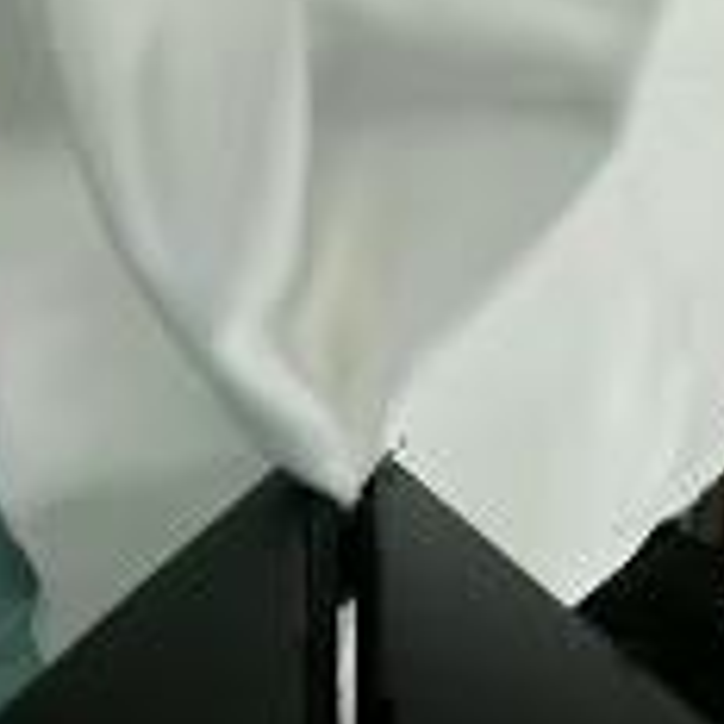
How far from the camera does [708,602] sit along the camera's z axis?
594 millimetres

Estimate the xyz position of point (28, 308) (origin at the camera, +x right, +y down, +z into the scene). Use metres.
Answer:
(-0.047, -0.008, 0.212)

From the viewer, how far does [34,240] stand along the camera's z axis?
207mm

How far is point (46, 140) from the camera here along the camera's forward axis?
0.199 meters

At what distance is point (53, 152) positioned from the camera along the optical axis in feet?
0.660

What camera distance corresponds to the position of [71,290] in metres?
0.214

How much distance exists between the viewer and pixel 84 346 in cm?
21.9

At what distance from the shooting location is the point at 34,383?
0.218m

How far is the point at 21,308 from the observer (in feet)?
0.694

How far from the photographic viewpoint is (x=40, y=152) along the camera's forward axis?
0.200 meters
